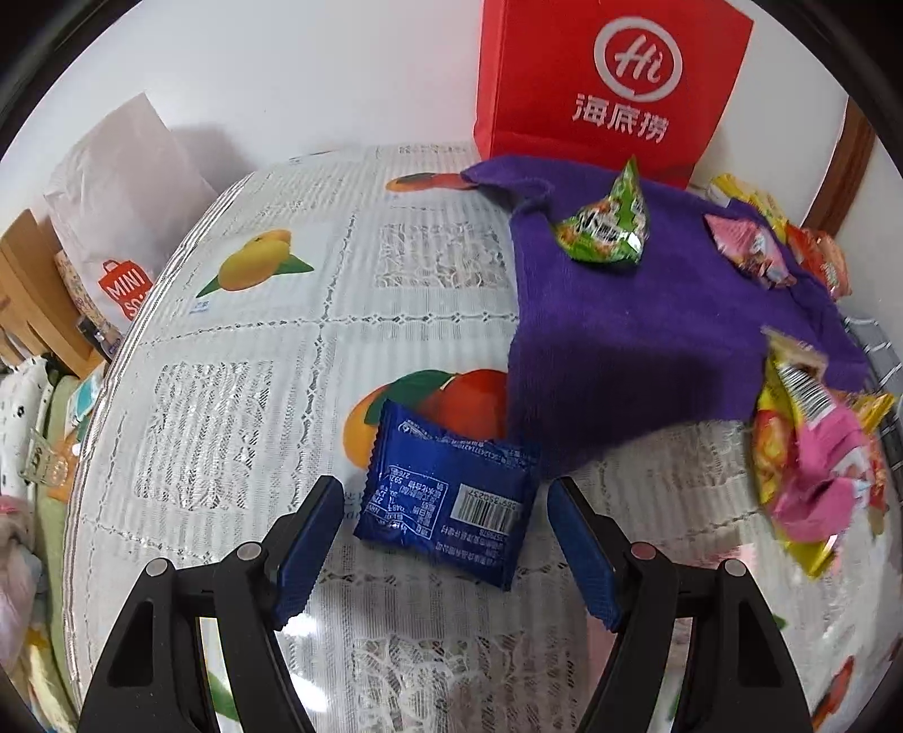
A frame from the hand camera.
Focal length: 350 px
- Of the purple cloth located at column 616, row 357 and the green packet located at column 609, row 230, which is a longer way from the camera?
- The green packet
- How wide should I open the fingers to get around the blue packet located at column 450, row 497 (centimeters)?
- 5.8 centimeters
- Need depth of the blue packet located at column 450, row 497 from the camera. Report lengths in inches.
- 4.4 inches
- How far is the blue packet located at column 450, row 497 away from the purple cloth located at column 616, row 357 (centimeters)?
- 7.8 centimeters
